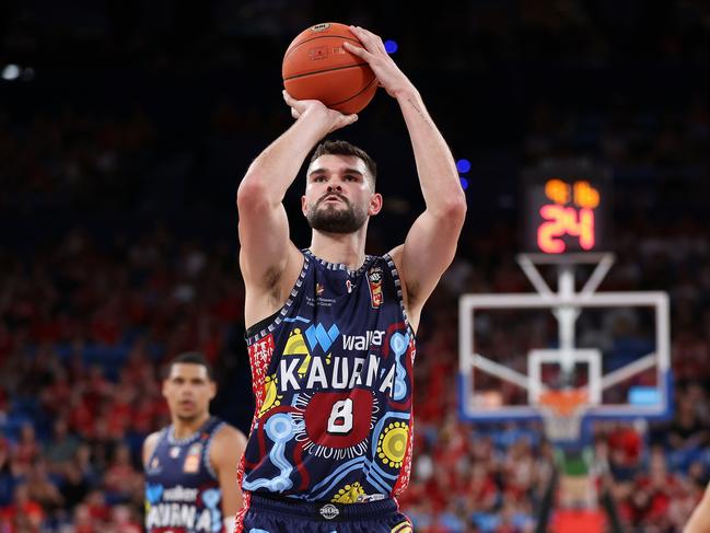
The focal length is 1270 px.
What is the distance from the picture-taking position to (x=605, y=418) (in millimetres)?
14186

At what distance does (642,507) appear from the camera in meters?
13.9

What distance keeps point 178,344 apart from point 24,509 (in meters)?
4.50

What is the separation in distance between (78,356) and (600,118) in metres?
9.90

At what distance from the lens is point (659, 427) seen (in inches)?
645

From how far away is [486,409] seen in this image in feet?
47.7

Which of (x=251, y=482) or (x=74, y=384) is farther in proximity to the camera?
(x=74, y=384)

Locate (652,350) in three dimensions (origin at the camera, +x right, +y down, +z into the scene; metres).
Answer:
(4.06, 1.15, 17.36)

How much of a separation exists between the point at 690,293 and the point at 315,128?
49.1ft

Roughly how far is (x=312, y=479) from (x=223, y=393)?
14061mm

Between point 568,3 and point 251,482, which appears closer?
point 251,482

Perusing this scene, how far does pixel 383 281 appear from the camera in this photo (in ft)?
14.4

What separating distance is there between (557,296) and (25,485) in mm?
6522

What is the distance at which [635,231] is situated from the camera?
19.6 metres

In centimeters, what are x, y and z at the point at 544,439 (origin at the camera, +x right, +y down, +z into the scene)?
(218, 199, 1462)

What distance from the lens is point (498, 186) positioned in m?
20.0

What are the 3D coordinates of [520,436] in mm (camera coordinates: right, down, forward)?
(2034, 2088, 15663)

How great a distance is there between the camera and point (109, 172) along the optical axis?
827 inches

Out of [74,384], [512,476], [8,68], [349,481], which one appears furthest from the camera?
[8,68]

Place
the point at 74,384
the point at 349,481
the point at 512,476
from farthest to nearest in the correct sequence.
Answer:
the point at 74,384 > the point at 512,476 > the point at 349,481

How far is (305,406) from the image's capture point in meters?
4.15

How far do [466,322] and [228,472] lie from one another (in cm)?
819
